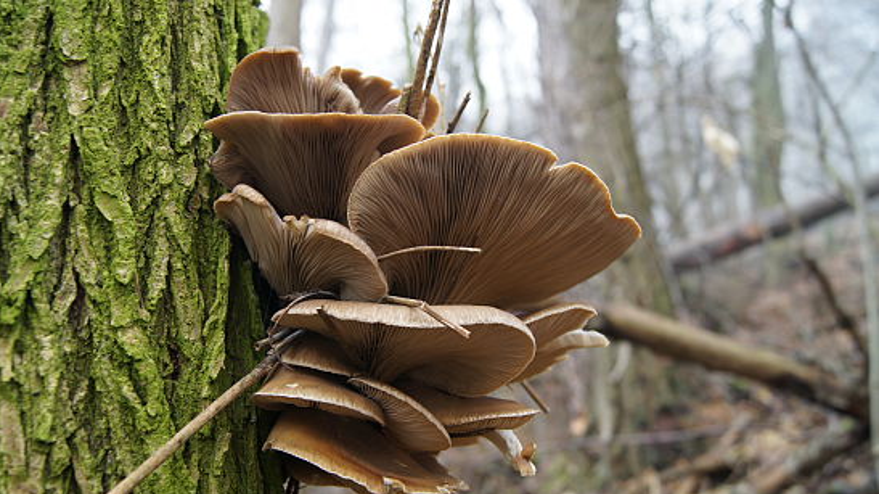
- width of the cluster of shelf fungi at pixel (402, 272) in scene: 15.7cm
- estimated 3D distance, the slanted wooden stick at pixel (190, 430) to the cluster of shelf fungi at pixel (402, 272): 11.5cm
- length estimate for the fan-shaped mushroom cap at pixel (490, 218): 12.3cm
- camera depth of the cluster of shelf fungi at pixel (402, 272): 30.9cm
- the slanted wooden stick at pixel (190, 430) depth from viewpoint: 24.5cm
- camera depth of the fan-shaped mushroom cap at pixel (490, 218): 29.4cm
